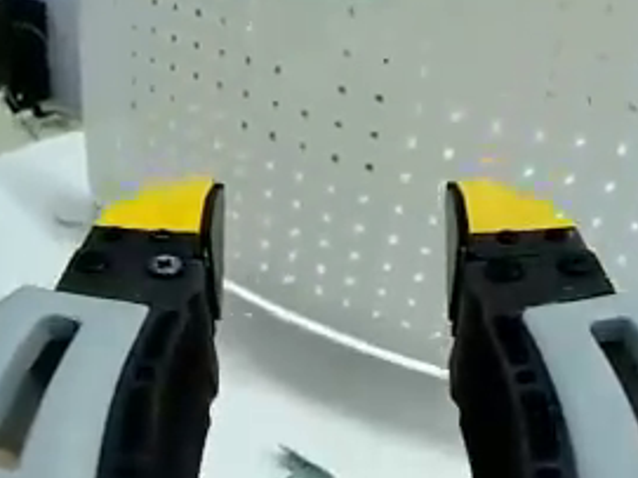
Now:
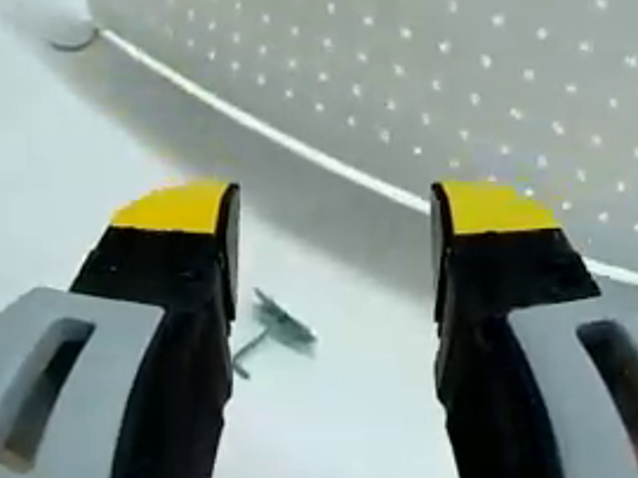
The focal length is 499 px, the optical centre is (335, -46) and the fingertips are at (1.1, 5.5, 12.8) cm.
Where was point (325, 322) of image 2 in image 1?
[344, 467]
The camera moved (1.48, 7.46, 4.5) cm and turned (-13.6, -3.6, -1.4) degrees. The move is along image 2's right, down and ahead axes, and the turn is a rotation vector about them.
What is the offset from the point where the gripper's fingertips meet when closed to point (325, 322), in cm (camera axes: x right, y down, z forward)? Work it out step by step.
In image 1: (344, 467)
Lens distortion: too large to triangulate
Estimated depth ≈ 21.5 cm
Right of the camera ≈ -0.5 cm
Down from the camera ≈ 19.8 cm
Offset = (right, down, depth) − fingertips = (-0.5, 19.8, 21.5) − (1.1, 5.5, 12.8) = (-1.6, 14.3, 8.7) cm
Is that point where the fingertips would close? no
